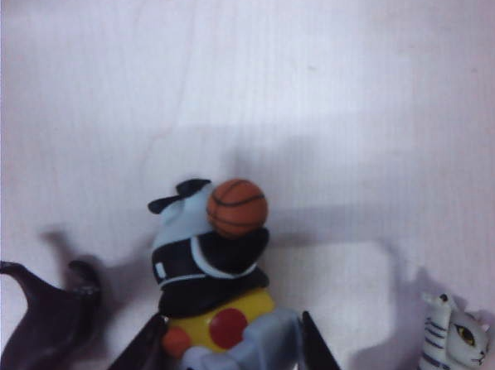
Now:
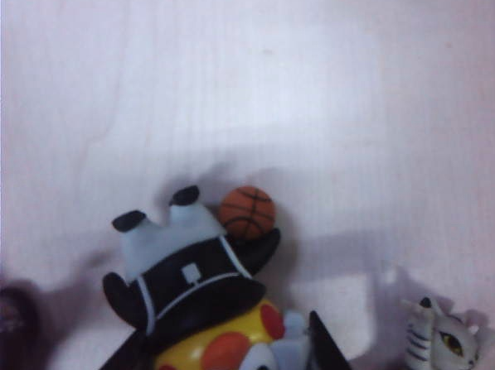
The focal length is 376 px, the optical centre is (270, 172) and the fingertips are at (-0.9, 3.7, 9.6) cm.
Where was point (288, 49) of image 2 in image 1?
[331, 63]
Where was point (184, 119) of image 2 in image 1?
[237, 115]
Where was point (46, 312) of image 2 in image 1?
[108, 285]
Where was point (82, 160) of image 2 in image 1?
[148, 149]
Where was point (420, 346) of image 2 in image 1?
[438, 335]
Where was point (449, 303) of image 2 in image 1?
[464, 302]
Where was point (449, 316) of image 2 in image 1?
[464, 313]
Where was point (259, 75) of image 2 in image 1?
[304, 83]
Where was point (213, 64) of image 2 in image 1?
[264, 70]
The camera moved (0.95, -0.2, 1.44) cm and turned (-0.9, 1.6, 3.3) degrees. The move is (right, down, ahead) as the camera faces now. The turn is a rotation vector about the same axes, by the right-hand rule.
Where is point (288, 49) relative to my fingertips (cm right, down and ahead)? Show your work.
Same point in image 1: (331, 63)
Lens distortion: small
Corrected for the turn = (331, 63) rotated by (0.9, -1.6, -3.3) degrees = (314, 54)
Shift in x = 314 - 288 = 26 px
Pixels from centre = 314 - 270 = 44 px
Depth = (focal length * move right - pixels from centre * move ahead) / shift = (376 * 0.95 - 44 * 1.44) / 26 = (357.2 - 63.36) / 26 = 293.84 / 26 = 11.3 cm
Right of the camera = (x - centre x) * depth / focal length = (288 - 270) * 11.3 / 376 = 0.5 cm
Down from the camera = (y - centre y) * depth / focal length = (49 - 172) * 11.3 / 376 = -3.7 cm
From the fingertips = (right, down, depth) - fingertips = (0.5, -3.7, 11.3) - (-0.9, 3.7, 9.6) = (1.4, -7.4, 1.7) cm
Would closing now pinch that exact spot? no
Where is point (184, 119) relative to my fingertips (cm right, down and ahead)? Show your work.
Same point in image 1: (237, 115)
Lens distortion: small
Corrected for the turn = (237, 115) rotated by (0.9, -1.6, -3.3) degrees = (223, 111)
Shift in x = 223 - 184 = 39 px
Pixels from centre = 223 - 270 = -47 px
Depth = (focal length * move right - pixels from centre * move ahead) / shift = (376 * 0.95 - (-47) * 1.44) / 39 = (357.2 - (-67.68)) / 39 = 424.88 / 39 = 10.9 cm
Right of the camera = (x - centre x) * depth / focal length = (184 - 270) * 10.9 / 376 = -2.5 cm
Down from the camera = (y - centre y) * depth / focal length = (119 - 172) * 10.9 / 376 = -1.5 cm
From the fingertips = (right, down, depth) - fingertips = (-2.5, -1.5, 10.9) - (-0.9, 3.7, 9.6) = (-1.6, -5.2, 1.3) cm
Would closing now pinch that exact spot? no
